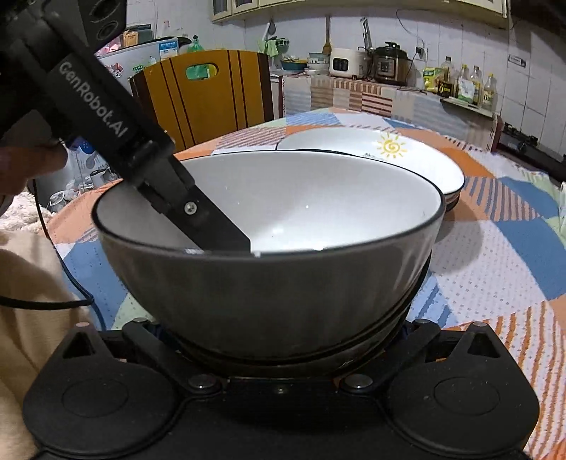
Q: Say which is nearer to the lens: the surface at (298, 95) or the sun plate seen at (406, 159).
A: Pretty sure it's the sun plate seen at (406, 159).
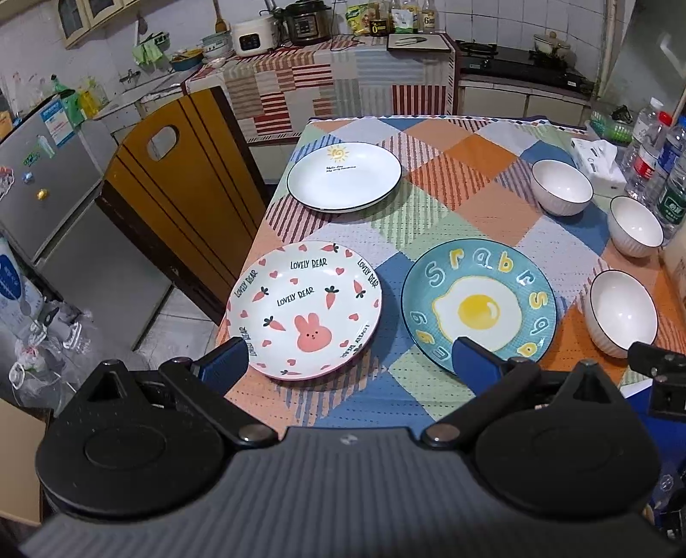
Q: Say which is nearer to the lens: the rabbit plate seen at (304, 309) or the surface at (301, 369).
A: Pretty sure it's the surface at (301, 369).
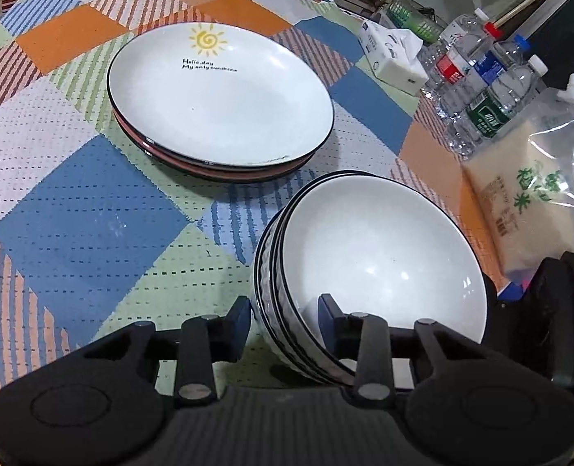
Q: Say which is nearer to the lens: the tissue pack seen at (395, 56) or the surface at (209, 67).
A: Pretty sure it's the surface at (209, 67).
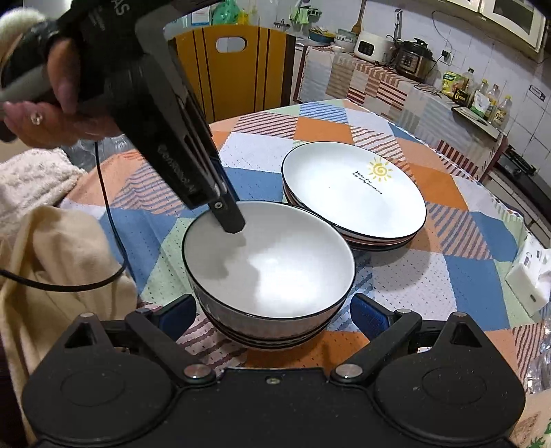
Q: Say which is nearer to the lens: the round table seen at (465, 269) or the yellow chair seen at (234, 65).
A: Pretty sure it's the round table.
